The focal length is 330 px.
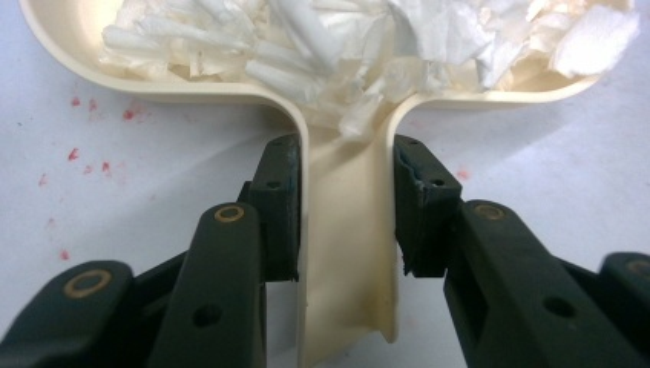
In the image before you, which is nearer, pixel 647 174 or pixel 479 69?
pixel 479 69

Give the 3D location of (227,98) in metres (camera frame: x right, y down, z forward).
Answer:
(-0.027, -0.023, 0.091)

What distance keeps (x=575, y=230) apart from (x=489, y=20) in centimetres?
9.3

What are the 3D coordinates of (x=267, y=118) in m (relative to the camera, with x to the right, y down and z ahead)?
(-0.019, -0.022, 0.111)

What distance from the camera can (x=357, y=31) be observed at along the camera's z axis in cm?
7.3

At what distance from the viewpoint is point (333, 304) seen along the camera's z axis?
10.1cm

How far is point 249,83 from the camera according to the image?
8.5 centimetres

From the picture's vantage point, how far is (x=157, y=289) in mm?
61

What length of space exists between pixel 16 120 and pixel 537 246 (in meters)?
0.150

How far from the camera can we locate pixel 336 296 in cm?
10.1

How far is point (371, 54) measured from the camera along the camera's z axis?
0.249ft

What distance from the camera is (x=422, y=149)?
8.5 cm

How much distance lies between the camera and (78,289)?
5.0 centimetres

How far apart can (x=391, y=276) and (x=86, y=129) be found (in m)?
0.108

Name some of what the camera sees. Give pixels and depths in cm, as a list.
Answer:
- dustpan (345, 230): 9.9 cm

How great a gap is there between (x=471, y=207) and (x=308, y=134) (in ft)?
0.154

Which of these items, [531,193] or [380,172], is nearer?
[380,172]
